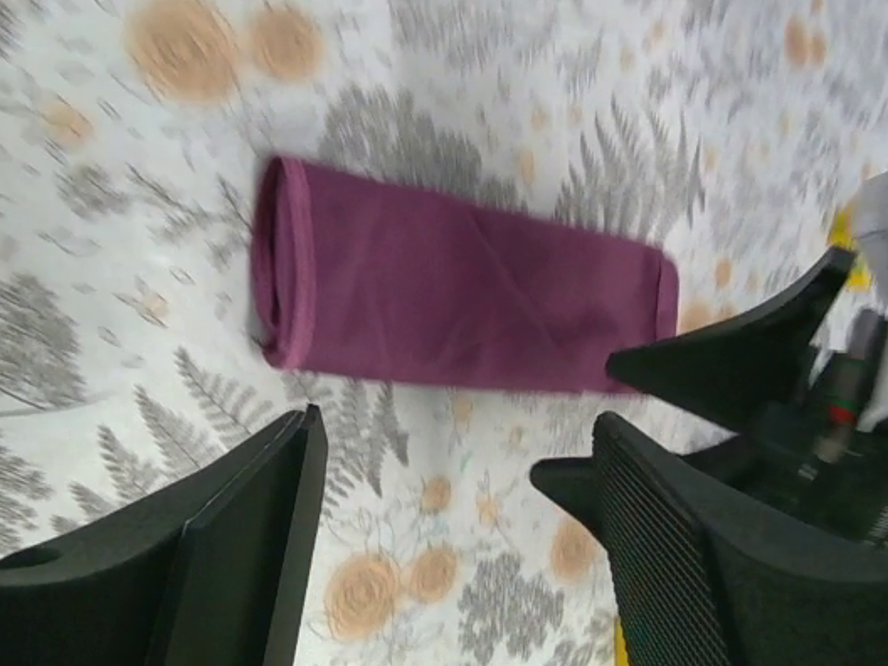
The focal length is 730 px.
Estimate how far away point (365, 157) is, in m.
0.314
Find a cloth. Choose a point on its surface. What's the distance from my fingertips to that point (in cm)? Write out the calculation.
Where the fingertips would meet: at (453, 418), depth ≈ 14.9 cm
Cloth: at (422, 286), depth ≈ 32.3 cm
Ahead = object depth − fingertip depth = 32.3 − 14.9 = 17.4 cm
Right of the fingertips ≈ -1.6 cm
Down from the fingertips ≈ -3.7 cm
Straight-line distance = √(ahead² + right² + down²) = √(17.4² + (-1.6)² + (-3.7)²) = 17.9 cm
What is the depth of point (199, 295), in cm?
27.0
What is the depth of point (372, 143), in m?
0.316
